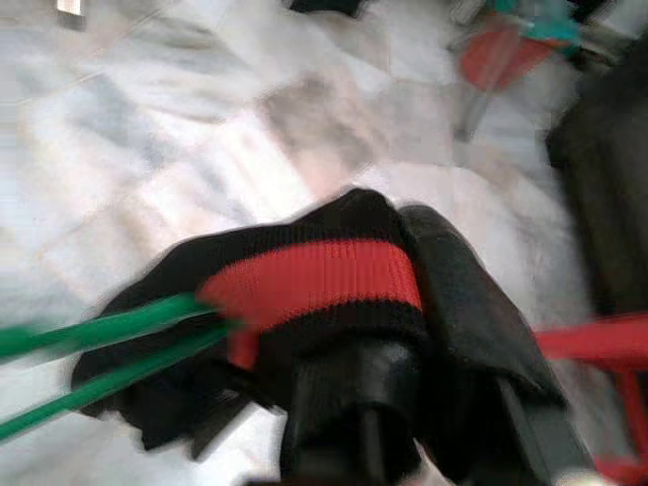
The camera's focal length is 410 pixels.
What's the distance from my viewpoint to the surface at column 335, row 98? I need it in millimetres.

Roughly 1125 millimetres from the viewpoint.

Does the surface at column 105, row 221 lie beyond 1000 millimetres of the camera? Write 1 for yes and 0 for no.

0

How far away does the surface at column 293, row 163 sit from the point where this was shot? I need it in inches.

38.6 inches or so.

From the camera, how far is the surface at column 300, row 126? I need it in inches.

40.7 inches.

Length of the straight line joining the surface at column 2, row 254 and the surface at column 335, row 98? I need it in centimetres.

Approximately 82.8 centimetres.

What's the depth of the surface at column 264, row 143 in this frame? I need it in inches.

Approximately 38.3 inches.

